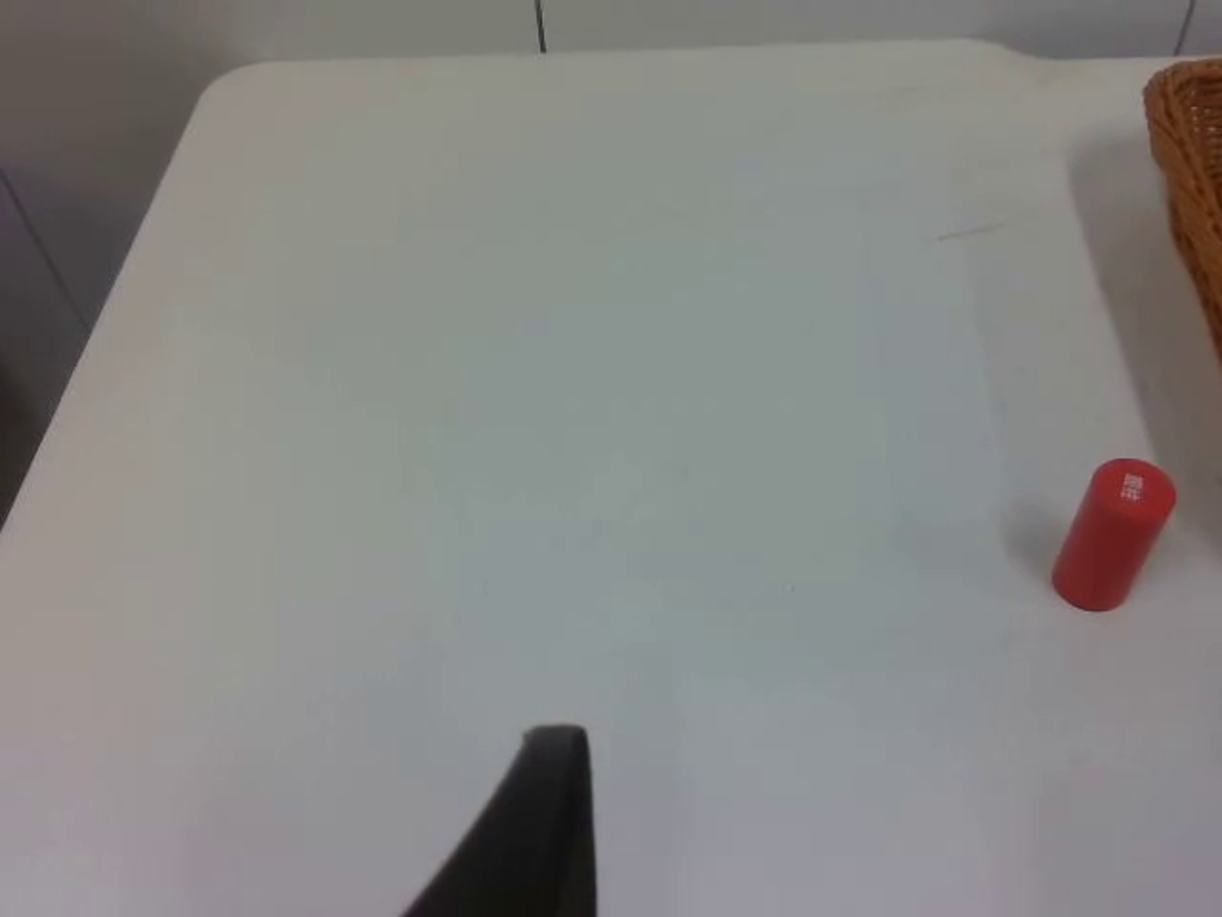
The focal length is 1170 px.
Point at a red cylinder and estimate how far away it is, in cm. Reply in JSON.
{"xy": [1127, 507], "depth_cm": 42.2}
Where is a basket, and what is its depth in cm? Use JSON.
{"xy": [1186, 90], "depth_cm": 59.9}
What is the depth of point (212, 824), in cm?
41.5
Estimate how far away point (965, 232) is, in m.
0.619
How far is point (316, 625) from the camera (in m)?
0.468
